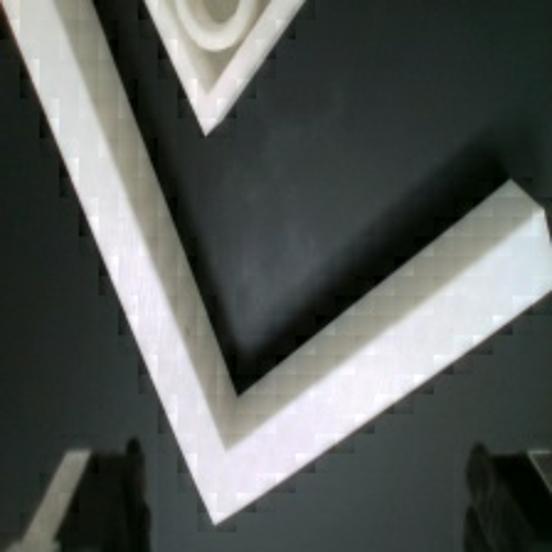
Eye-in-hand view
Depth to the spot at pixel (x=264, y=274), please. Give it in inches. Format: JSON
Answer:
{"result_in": 7.8}
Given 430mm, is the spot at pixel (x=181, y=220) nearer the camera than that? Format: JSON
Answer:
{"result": true}
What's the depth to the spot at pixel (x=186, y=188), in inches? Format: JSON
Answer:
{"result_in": 7.6}
